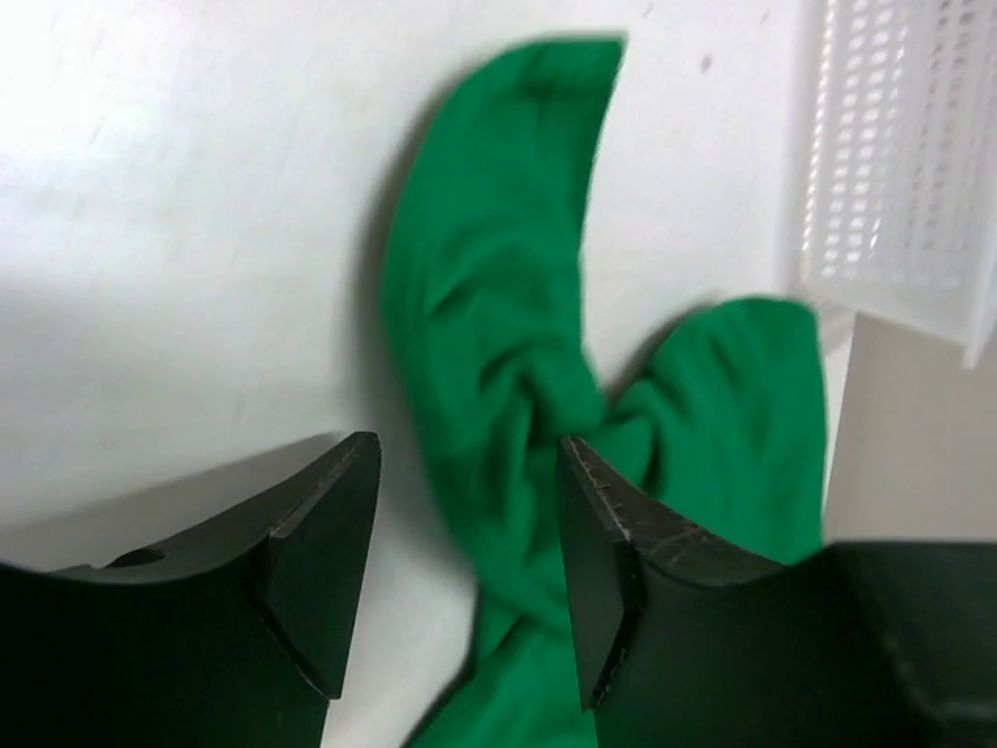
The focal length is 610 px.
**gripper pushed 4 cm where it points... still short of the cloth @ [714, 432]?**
Yes.

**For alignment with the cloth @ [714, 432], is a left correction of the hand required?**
No.

